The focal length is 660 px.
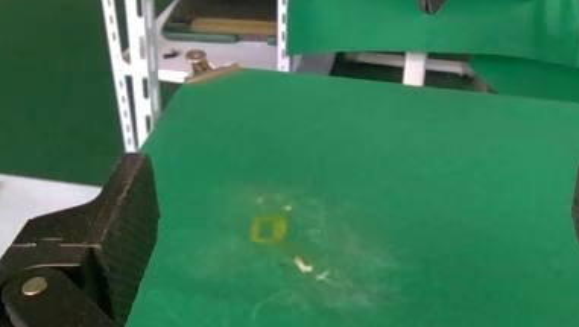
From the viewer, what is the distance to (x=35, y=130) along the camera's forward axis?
229.0cm

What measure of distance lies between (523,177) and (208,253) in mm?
336

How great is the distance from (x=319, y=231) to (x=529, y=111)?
1.122 feet

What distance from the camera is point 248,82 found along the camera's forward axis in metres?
0.820

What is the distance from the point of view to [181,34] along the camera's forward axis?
2004 millimetres

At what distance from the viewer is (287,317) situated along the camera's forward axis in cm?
53.4

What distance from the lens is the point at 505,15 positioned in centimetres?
142.5

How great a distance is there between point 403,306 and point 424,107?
31.4 centimetres

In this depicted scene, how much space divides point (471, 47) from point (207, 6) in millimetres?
946

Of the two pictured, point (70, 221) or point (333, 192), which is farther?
point (333, 192)

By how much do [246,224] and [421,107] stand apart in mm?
290

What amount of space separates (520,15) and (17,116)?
1740 mm

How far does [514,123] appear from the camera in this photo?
76.5cm

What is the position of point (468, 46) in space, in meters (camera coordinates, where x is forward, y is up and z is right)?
(1.463, 0.264, 0.405)

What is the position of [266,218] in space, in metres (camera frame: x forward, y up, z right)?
(0.626, -0.051, -0.020)

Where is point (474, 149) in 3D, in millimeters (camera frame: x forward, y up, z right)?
(722, 15, 205)

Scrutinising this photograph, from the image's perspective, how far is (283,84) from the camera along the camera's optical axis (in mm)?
819

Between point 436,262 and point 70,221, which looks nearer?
point 70,221

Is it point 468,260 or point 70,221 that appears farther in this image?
point 468,260

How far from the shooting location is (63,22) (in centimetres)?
291.6

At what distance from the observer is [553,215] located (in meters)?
0.640
